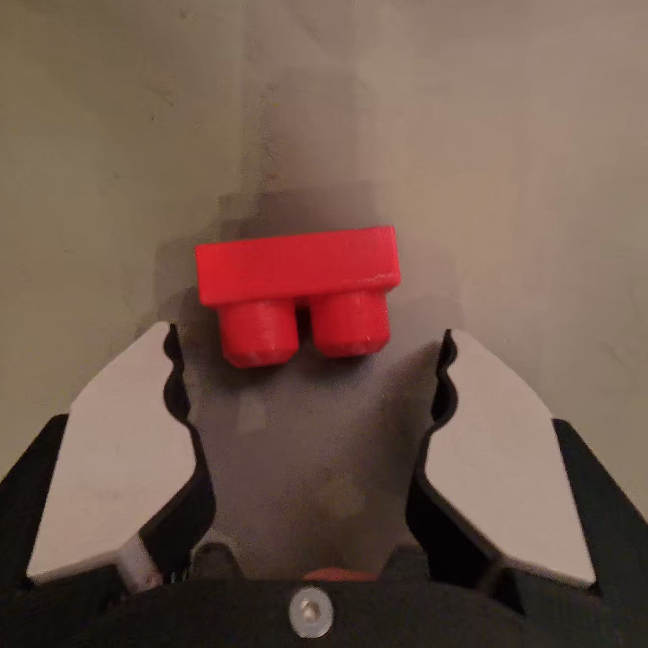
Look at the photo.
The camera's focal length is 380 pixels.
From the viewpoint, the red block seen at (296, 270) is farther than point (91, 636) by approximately 3.0 inches.
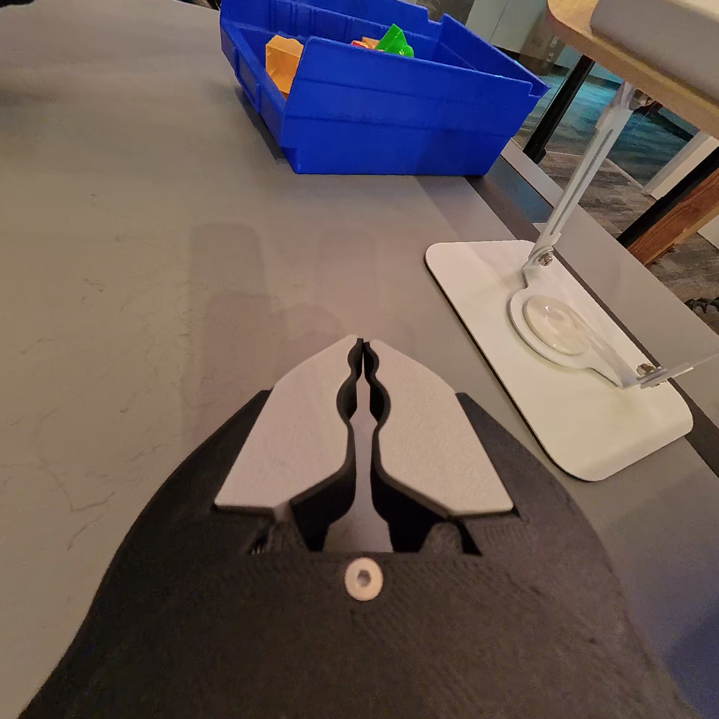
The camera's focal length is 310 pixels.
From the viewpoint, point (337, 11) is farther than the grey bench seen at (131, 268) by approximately 6.5 inches.
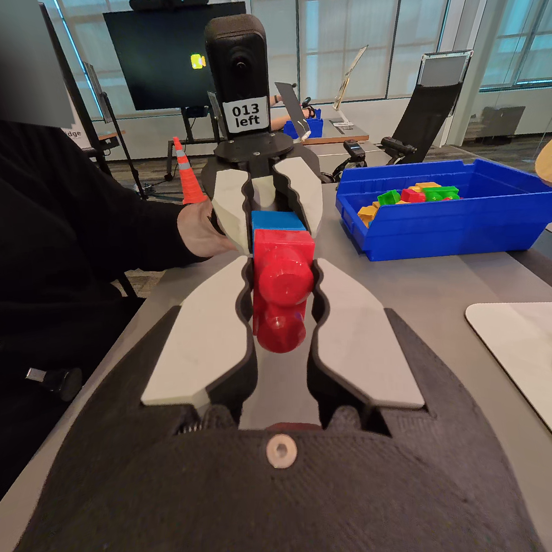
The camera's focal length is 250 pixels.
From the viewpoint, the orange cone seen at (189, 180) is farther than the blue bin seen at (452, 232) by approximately 90.7 inches.
